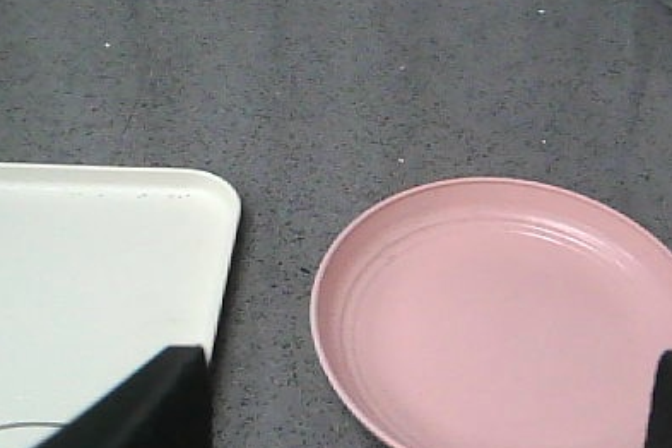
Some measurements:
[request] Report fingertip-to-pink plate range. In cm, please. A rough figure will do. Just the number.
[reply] 32
